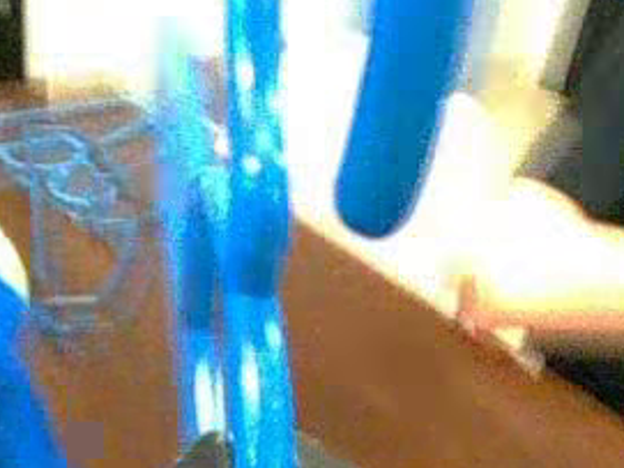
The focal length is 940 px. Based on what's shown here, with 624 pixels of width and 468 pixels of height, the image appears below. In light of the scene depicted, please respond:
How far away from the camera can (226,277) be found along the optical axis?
0.347ft

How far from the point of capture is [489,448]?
1.899 ft

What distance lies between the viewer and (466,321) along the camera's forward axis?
695mm

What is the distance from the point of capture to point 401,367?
2.139 ft

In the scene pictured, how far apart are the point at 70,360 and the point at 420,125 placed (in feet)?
1.62

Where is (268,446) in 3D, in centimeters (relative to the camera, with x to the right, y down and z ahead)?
(-0.4, 2.1, 9.0)

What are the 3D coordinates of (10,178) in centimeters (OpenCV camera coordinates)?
(-24.4, -4.6, 73.9)

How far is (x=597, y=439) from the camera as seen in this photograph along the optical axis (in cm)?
61.0

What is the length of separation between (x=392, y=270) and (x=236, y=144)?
2.216 feet

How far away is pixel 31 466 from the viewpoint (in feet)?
1.26

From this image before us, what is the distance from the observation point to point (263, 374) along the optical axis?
0.10 metres

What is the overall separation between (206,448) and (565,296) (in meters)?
0.58

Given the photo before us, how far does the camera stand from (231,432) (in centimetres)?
9.3

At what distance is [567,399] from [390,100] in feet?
1.98

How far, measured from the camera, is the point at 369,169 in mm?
92

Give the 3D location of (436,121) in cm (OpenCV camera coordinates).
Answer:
(1.1, -1.0, 8.6)

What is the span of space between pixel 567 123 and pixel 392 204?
2.255 feet

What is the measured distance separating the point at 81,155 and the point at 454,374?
36.7cm
